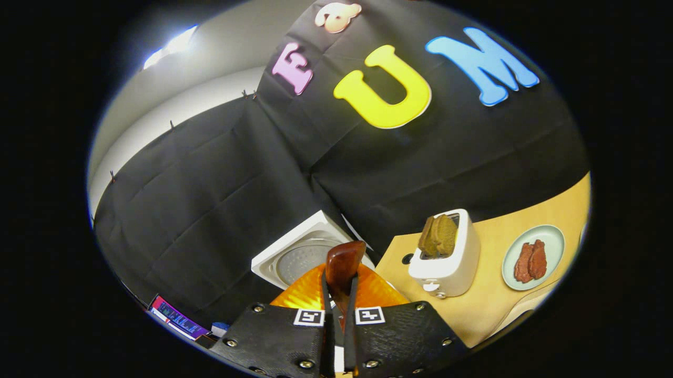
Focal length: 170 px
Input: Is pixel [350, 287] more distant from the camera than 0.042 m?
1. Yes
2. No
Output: 1
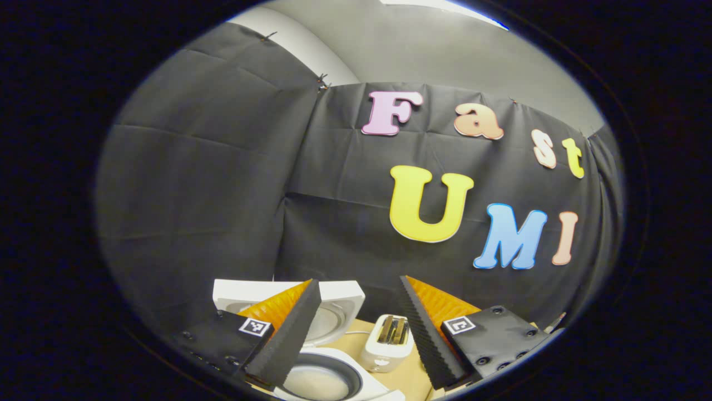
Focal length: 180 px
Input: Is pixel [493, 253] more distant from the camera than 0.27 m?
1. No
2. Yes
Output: 2
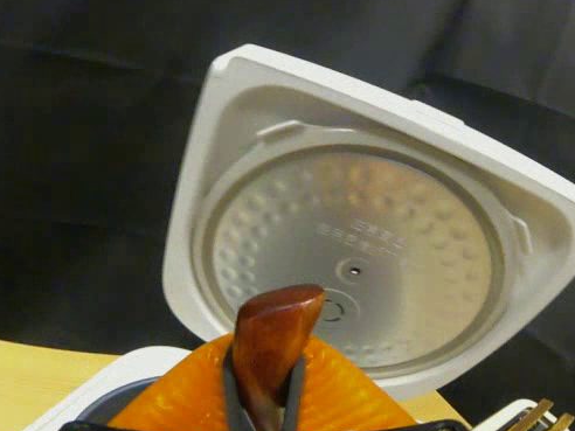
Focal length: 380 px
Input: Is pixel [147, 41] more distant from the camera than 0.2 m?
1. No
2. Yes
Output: 2
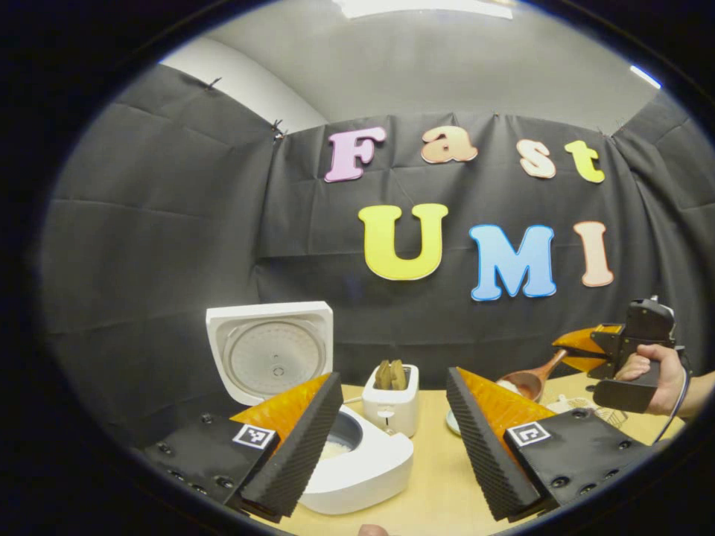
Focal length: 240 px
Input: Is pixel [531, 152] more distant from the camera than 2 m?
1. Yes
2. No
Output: 2
